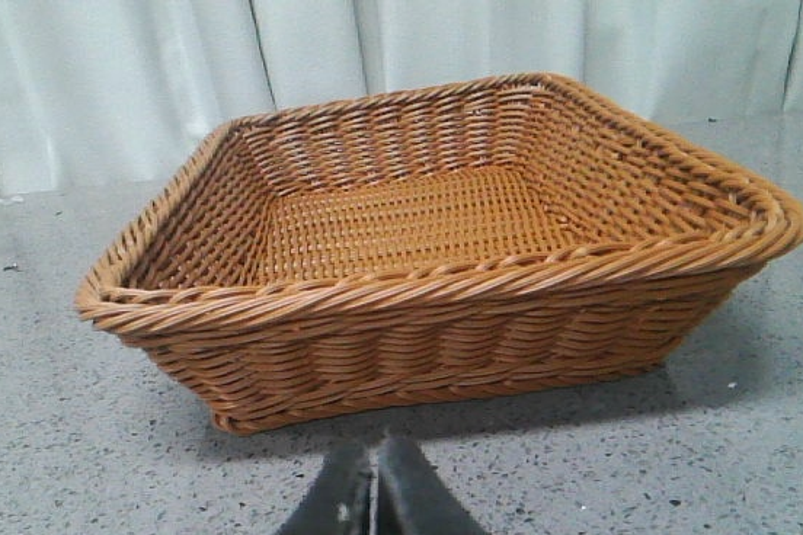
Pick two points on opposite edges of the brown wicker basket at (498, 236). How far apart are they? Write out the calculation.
True size ≈ 23.6 cm
Edge pixels: (75, 299), (783, 193)
Size in the image = √((783 − 75)² + (299 − 193)²) = 716 px
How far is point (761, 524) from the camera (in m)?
0.20
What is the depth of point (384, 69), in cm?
61.5
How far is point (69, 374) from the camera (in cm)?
33.5
